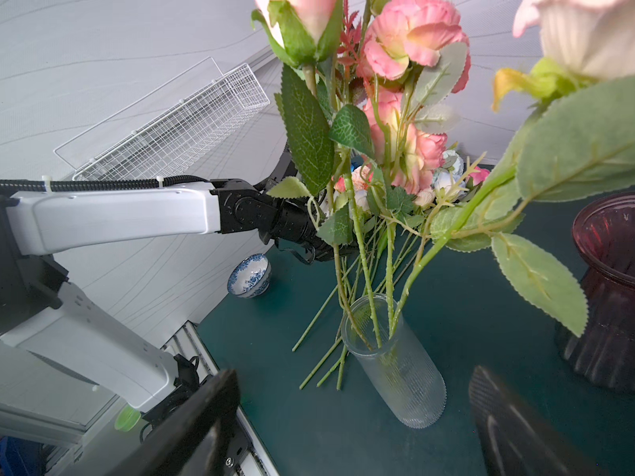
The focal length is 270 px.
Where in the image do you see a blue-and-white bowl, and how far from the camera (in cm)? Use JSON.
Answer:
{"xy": [249, 274], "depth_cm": 74.4}

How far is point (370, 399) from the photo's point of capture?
0.420 meters

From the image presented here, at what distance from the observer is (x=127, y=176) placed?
63.2cm

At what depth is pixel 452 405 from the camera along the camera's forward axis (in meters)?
0.360

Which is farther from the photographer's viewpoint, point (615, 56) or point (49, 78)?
point (49, 78)

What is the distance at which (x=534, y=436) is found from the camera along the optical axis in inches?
2.40

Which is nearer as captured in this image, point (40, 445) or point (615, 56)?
point (615, 56)

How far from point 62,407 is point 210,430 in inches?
33.78

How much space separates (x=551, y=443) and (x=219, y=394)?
9.7cm

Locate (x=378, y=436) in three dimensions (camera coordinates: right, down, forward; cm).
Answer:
(9.1, 26.8, 38.3)

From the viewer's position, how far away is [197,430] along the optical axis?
0.089 m

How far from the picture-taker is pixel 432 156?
0.624ft

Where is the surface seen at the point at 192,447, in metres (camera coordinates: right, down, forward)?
(-0.038, 0.060, 0.088)

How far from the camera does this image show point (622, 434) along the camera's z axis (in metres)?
0.261

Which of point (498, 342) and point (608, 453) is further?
point (498, 342)

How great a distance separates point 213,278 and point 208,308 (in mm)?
85

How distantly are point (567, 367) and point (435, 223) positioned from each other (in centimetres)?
34.3

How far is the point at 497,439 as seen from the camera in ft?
0.257
